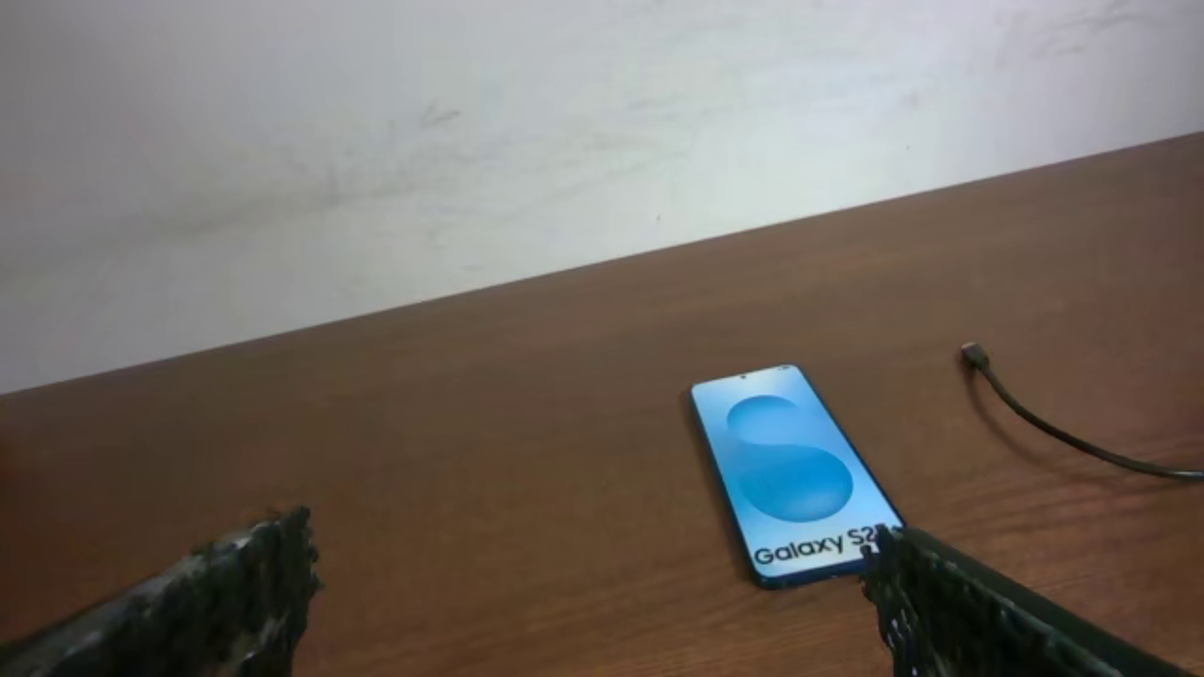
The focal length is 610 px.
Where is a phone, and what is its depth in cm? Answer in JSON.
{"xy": [809, 501], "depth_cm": 30.7}
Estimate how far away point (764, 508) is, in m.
0.31
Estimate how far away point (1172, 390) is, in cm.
33.8
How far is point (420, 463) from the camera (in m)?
0.40
